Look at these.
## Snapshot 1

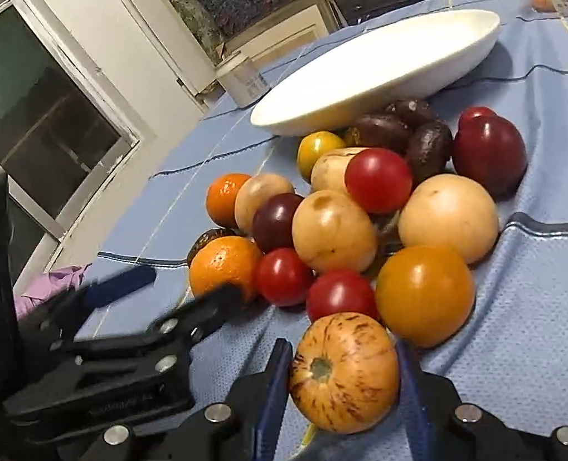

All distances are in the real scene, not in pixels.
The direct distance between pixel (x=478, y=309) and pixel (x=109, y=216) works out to one thousand four hundred forty-three millimetres.
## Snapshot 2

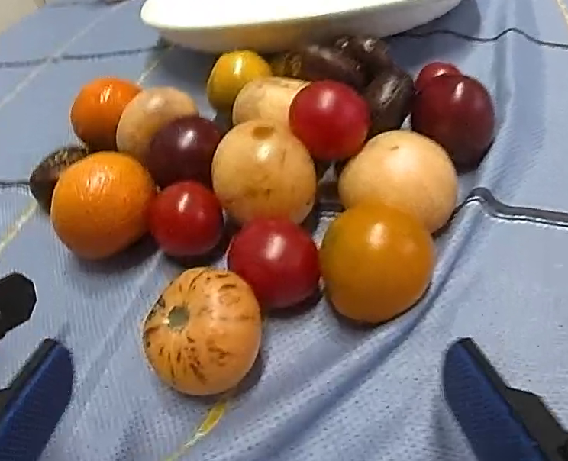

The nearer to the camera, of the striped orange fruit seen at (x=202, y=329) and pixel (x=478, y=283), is the striped orange fruit seen at (x=202, y=329).
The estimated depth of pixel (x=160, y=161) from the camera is one hundred ninety-seven millimetres.
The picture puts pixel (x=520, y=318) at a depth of one hundred forty-eight millimetres.
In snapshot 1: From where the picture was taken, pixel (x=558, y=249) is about one hundred twelve millimetres away.
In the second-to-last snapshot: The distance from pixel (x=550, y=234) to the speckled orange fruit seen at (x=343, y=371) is one hundred eleven millimetres.
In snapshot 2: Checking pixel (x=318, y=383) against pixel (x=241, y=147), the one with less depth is pixel (x=318, y=383).
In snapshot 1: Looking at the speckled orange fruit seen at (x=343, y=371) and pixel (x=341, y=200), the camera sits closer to the speckled orange fruit seen at (x=343, y=371).
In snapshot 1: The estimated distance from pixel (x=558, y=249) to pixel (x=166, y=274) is three hundred five millimetres.
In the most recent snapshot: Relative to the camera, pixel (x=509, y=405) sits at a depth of eighty millimetres.
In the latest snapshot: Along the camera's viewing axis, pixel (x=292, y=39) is two hundred forty millimetres out.
